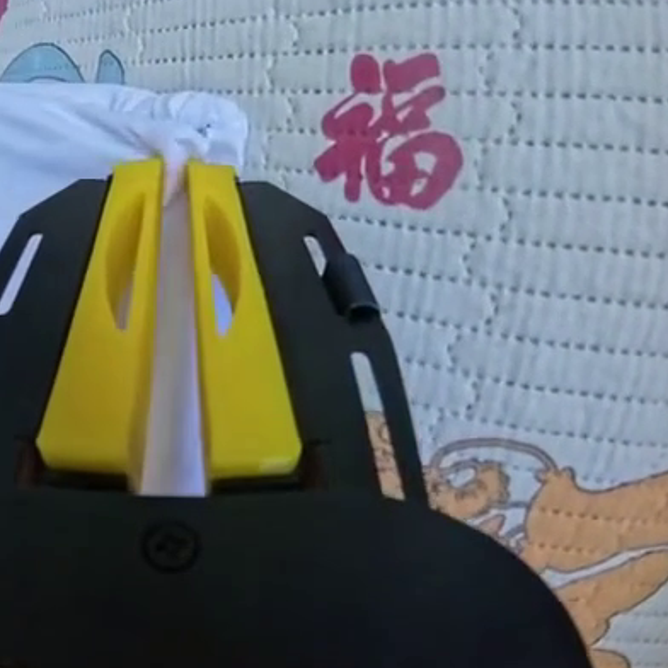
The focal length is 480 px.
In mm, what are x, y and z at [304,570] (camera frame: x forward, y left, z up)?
(55, 2, -27)

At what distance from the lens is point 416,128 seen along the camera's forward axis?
12.5 cm

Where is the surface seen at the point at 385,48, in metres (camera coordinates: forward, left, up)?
(0.122, -0.019, 0.078)

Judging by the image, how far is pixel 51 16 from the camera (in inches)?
6.18

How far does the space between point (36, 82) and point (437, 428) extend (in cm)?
20.9

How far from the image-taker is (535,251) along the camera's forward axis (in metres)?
0.12

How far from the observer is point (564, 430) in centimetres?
13.4

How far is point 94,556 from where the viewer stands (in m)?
0.05

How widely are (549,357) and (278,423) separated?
0.09 meters

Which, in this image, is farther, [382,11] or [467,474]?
[467,474]

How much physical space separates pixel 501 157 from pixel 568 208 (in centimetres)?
2.2

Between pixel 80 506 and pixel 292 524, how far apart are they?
25mm

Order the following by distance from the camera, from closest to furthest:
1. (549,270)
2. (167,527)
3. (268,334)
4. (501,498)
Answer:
1. (167,527)
2. (268,334)
3. (549,270)
4. (501,498)

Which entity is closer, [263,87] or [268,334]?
[268,334]

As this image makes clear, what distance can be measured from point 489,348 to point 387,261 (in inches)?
1.49

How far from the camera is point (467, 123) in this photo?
120 millimetres

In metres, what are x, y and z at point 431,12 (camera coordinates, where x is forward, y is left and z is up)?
(0.113, -0.033, 0.084)

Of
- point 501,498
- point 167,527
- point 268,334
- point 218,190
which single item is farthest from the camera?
point 501,498

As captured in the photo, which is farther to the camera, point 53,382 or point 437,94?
point 437,94

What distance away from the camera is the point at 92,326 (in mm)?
72

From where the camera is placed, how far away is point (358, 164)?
13.4 centimetres

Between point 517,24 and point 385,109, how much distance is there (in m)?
0.04

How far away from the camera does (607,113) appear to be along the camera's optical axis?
0.11m
